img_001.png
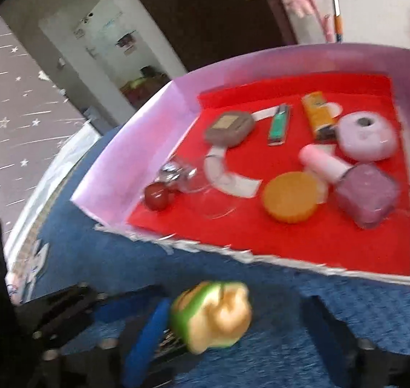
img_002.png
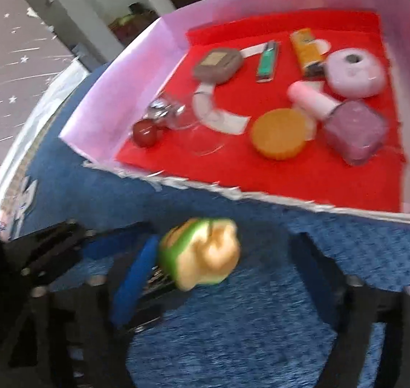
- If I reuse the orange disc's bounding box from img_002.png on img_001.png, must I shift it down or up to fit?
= down
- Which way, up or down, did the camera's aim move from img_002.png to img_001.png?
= up
